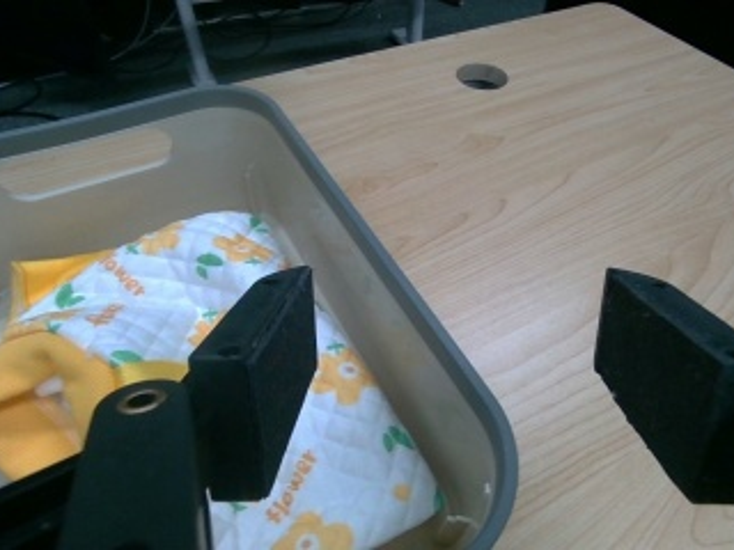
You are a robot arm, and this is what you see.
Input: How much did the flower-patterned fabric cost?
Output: The photo can't show how much the fabric cost.
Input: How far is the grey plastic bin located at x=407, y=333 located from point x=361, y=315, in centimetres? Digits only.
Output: 5.2
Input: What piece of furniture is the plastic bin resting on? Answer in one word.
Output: Table
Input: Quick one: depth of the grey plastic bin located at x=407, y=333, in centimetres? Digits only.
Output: 20.0
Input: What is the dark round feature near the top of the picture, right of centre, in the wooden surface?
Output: A round hole
